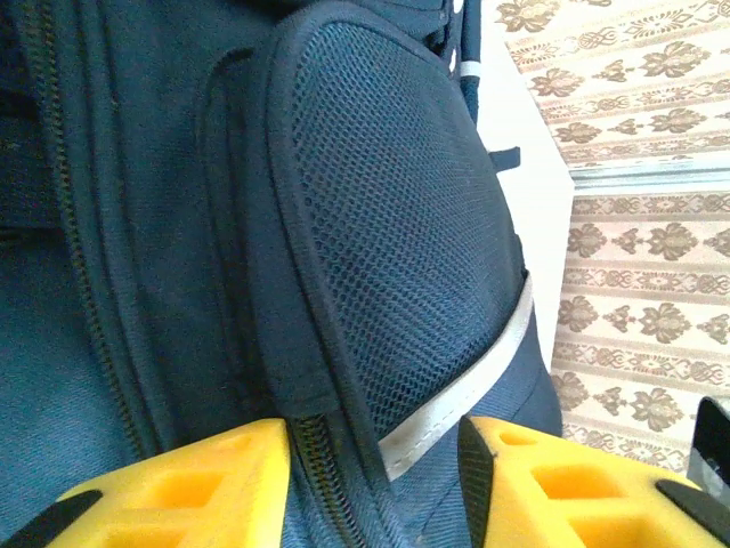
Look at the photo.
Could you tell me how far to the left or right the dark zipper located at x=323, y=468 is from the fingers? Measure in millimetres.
It comes to 10 millimetres left.
